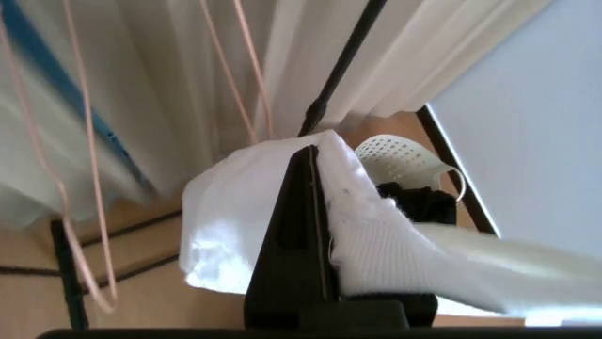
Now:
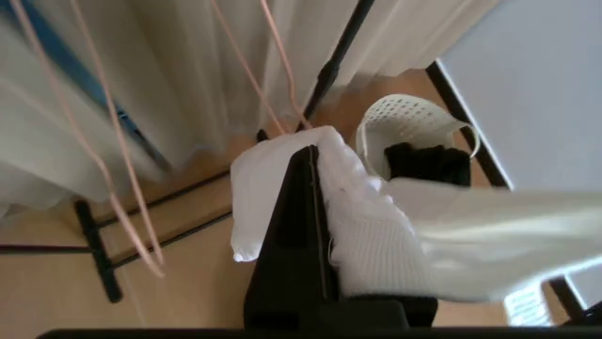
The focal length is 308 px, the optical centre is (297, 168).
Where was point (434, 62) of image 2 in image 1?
[424, 106]
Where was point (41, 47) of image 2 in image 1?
[34, 64]
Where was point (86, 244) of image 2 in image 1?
[56, 267]
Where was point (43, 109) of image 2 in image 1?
[30, 125]
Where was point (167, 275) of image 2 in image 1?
[140, 305]
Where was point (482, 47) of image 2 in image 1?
[469, 96]
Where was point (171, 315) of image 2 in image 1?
out of view
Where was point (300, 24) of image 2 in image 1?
[295, 62]
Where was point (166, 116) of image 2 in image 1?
[156, 140]
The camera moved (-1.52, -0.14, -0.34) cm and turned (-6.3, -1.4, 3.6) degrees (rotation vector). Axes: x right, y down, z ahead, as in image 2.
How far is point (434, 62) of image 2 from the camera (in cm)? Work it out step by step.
Match in image 1: (424, 106)
Lens distortion: small
With the camera's turn undone = (424, 106) rotated by (6.3, 1.4, -3.6) degrees = (432, 60)
Disparity in x = 432 - 434 = -2 px, too small to triangulate
Depth: about 159.0 cm
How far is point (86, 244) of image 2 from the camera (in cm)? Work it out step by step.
Match in image 1: (56, 267)
Lens distortion: small
With the camera's turn undone = (56, 267) rotated by (6.3, 1.4, -3.6) degrees = (80, 243)
Disparity in x = 80 - 86 = -6 px, too small to triangulate
Depth: about 115.3 cm
